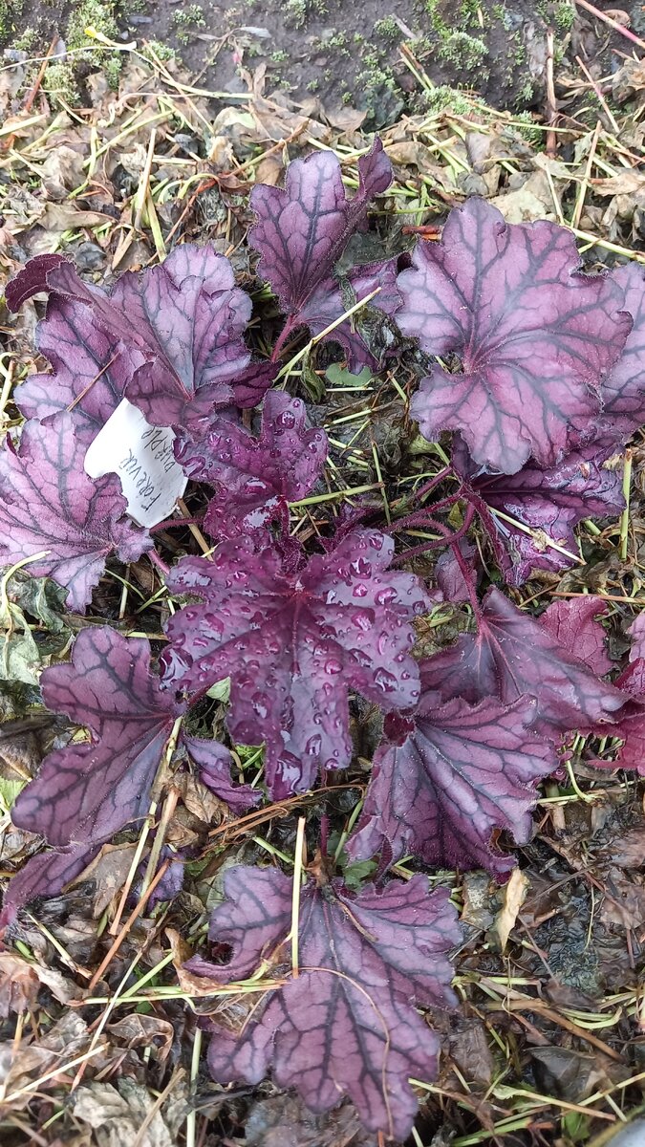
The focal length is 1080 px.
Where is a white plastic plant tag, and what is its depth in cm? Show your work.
Location: (138, 464)
Endpoints: (112, 415), (166, 516)
Span in the image = sqrt((166 - 112)^2 + (516 - 415)^2) = 115 px
Real span: about 4.0 cm
Distance from the camera = focal length * real span / span in the image = 1080 * 4.0 / 115 = 37.6 cm
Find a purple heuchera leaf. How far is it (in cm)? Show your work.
Location: (508, 336)
Endpoints: (481, 201), (541, 465)
Span in the image = sqrt((541 - 481)^2 + (465 - 201)^2) = 271 px
Real span: about 8.8 cm
Distance from the camera = focal length * real span / span in the image = 1080 * 8.8 / 271 = 35.1 cm
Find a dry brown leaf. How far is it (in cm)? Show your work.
Location: (511, 906)
Endpoints: (500, 948), (520, 868)
Span in the image = sqrt((520 - 500)^2 + (948 - 868)^2) = 82 px
Real span: about 2.8 cm
Distance from the camera = focal length * real span / span in the image = 1080 * 2.8 / 82 = 36.9 cm
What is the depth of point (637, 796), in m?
0.39
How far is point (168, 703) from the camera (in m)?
0.35
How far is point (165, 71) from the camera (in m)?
0.47
